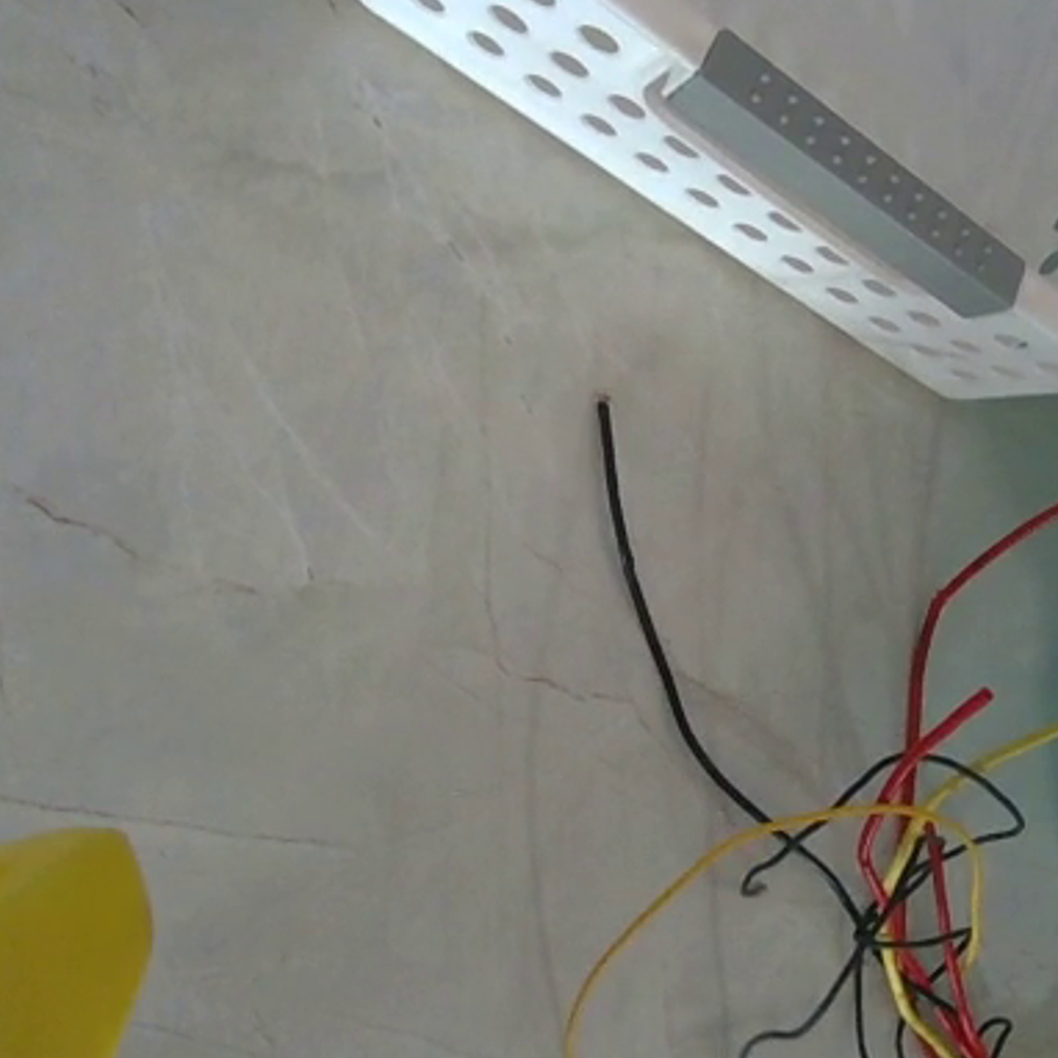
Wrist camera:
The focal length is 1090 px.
**Question:** Ignoring the half of the frame that the grey dotted strip is missing from, which half remains to look at, right or left?
A: left
B: right
**Answer:** B

**Question:** If the photo were flipped horizontally, which side would the grey dotted strip be on, right or left?
A: right
B: left
**Answer:** B

